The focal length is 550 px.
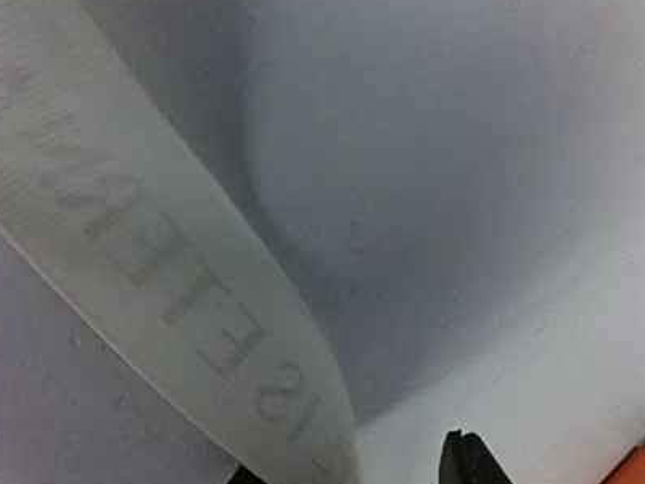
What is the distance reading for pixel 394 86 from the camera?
7.4 centimetres

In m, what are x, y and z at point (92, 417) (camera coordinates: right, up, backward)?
(-0.033, -0.026, -0.073)

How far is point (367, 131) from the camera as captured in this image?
7.5cm

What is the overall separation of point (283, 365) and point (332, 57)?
0.048 m

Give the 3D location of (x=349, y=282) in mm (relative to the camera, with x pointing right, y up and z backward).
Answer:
(4, -6, -88)

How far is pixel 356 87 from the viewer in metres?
0.070

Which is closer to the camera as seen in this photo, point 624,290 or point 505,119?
point 505,119

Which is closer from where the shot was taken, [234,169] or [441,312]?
[234,169]

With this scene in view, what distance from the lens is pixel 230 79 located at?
2.36 inches

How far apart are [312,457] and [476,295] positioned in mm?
49

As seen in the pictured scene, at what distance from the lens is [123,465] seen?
0.264 ft

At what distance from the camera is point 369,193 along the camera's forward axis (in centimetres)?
8.1

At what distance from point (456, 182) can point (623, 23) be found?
0.186 feet

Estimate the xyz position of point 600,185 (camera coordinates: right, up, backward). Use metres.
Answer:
(0.071, 0.013, -0.127)

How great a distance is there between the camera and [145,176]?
0.193 feet

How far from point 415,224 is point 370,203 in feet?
0.041

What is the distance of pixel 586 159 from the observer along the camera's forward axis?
0.379 ft

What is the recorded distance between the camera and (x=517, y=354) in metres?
0.144

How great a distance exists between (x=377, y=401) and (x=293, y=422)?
2.7cm

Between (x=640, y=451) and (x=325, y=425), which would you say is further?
(x=640, y=451)

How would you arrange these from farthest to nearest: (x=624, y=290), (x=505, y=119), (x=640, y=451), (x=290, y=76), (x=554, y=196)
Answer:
(x=640, y=451) → (x=624, y=290) → (x=554, y=196) → (x=505, y=119) → (x=290, y=76)

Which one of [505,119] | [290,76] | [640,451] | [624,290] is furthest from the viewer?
[640,451]
